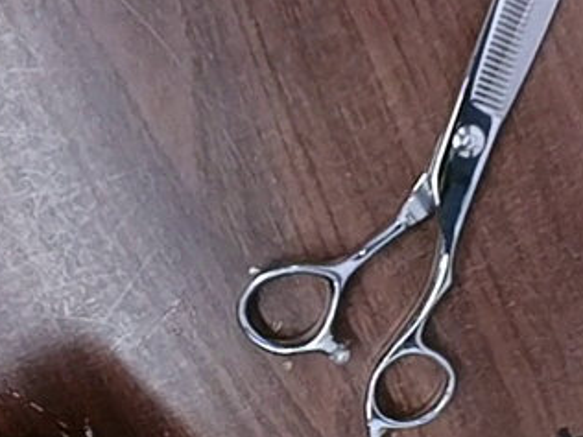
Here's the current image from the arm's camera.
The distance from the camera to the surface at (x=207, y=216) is 165 millimeters.
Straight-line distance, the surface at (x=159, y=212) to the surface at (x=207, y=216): 13 millimeters.
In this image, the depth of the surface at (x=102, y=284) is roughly 170 millimeters.
